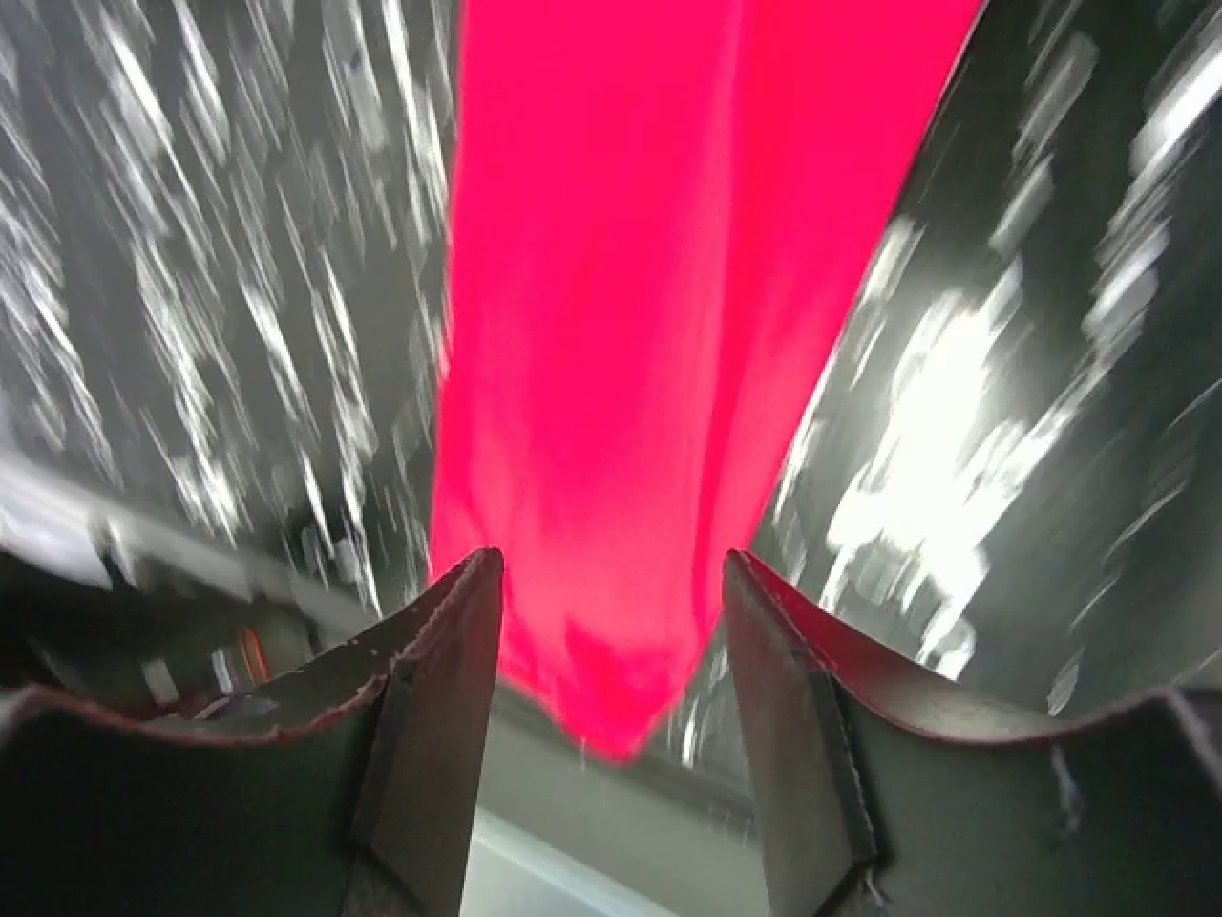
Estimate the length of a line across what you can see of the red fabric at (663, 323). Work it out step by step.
Physical size ≈ 17.5 cm
Endpoints: (455, 235), (812, 387)
Apparent size = √((812 − 455)² + (387 − 235)²) = 388 px
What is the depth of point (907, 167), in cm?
25.8
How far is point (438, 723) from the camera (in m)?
0.097
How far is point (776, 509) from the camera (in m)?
0.338
